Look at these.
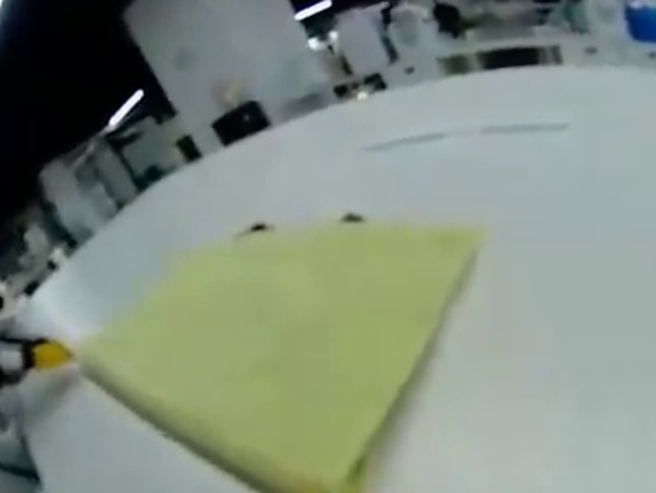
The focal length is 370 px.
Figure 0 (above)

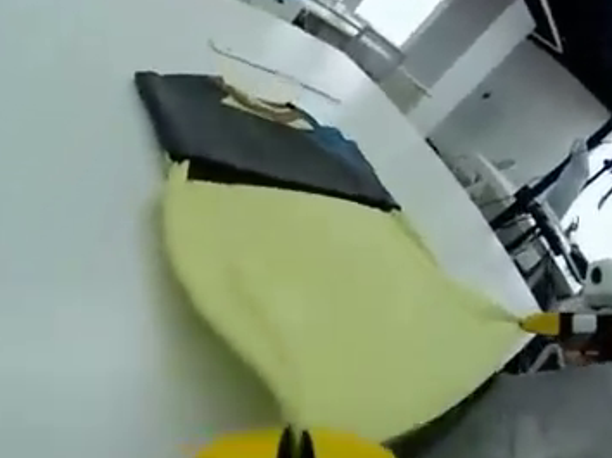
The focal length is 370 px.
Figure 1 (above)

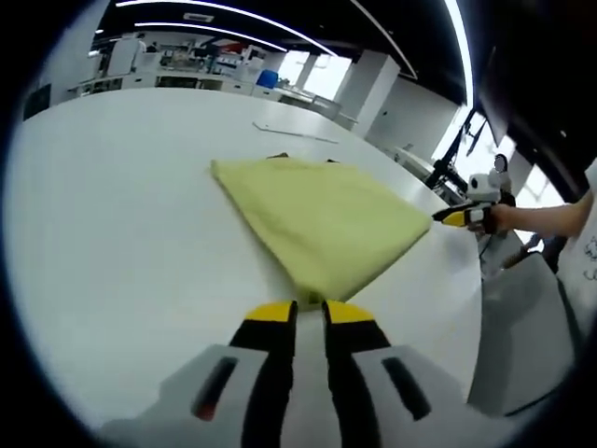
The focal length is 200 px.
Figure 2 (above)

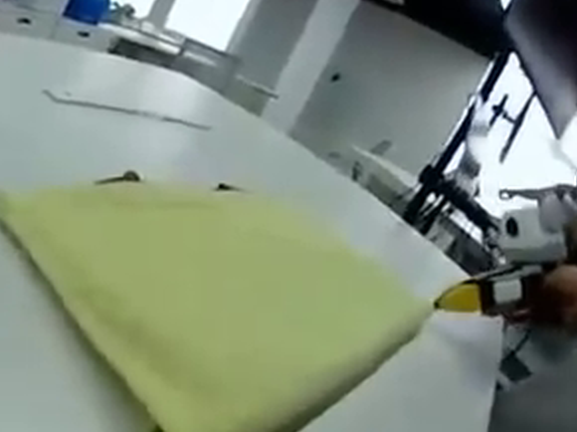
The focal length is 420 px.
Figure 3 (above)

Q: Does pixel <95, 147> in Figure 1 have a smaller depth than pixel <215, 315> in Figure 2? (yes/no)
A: No.
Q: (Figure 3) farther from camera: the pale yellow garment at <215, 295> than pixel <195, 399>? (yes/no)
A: Yes.
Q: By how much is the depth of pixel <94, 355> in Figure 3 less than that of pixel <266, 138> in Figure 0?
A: 104.0 centimetres.
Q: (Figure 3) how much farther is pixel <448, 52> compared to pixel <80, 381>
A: 474.2 centimetres.
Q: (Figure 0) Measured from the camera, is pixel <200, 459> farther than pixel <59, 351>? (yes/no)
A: No.
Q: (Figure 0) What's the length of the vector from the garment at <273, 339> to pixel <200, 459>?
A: 8.3 centimetres.
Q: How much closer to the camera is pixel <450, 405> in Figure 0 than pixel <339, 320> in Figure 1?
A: 9.5 centimetres.
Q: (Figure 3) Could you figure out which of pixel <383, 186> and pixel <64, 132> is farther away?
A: Pixel <383, 186>.
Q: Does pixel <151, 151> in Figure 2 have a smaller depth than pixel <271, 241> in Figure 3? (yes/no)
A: Yes.
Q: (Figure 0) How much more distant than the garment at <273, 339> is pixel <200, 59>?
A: 246.3 centimetres.
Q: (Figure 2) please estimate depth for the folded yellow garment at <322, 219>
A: 21.2 centimetres.
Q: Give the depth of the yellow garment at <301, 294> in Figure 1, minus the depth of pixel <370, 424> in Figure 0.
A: 9.4 centimetres.
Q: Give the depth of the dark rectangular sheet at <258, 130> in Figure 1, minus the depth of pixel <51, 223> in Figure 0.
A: -427.1 centimetres.
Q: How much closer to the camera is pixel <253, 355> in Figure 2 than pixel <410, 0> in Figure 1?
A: 509.8 centimetres.
